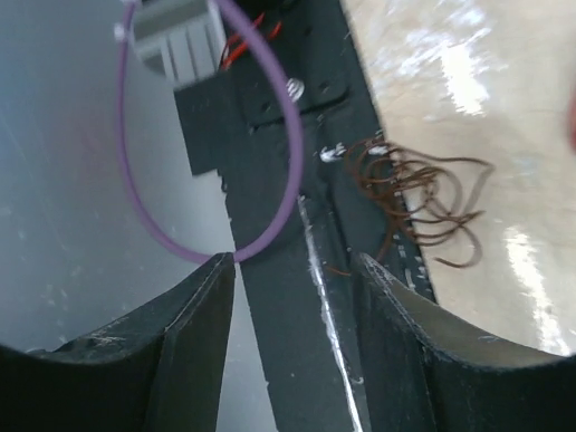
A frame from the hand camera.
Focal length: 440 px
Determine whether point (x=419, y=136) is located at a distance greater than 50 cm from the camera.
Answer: no
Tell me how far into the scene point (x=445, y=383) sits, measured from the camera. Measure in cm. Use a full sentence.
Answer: The z-distance from the camera to point (x=445, y=383) is 5.7 cm.
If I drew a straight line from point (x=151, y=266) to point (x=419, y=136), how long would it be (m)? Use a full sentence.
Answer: Going straight from point (x=151, y=266) to point (x=419, y=136) covers 0.193 m.
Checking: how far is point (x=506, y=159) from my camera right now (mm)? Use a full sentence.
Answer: From the lens, point (x=506, y=159) is about 253 mm away.
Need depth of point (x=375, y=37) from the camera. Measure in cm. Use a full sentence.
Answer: The estimated depth of point (x=375, y=37) from the camera is 28.1 cm.
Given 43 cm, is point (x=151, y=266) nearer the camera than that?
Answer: yes
